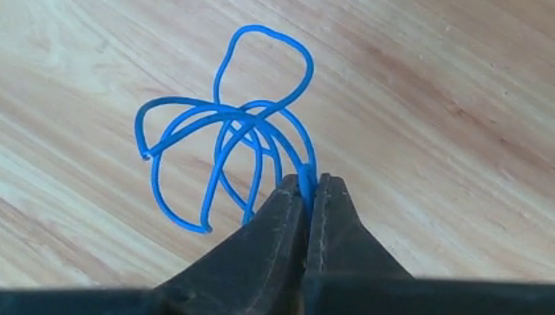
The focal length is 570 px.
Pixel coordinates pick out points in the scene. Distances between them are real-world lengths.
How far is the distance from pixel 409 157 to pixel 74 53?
17.9 cm

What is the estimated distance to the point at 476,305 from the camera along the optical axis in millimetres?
33

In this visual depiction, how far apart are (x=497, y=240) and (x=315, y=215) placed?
0.17 meters

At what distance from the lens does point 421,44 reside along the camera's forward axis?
0.24 m

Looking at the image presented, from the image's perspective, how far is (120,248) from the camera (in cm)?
32.9

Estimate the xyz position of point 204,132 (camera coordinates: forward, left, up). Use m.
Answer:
(0.288, 0.036, 0.013)

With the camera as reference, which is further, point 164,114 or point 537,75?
point 164,114

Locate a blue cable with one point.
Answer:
(240, 123)

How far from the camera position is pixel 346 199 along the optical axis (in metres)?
0.12

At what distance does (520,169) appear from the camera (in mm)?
241

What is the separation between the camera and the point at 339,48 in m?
0.25

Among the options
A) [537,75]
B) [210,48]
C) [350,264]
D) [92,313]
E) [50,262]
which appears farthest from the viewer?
[50,262]

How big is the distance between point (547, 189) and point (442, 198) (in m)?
0.05

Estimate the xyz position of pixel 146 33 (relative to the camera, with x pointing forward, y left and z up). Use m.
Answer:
(0.281, 0.063, 0.061)

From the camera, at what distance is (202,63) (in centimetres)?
27.6

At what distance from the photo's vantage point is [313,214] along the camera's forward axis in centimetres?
11.6

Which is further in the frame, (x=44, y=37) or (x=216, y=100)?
(x=44, y=37)
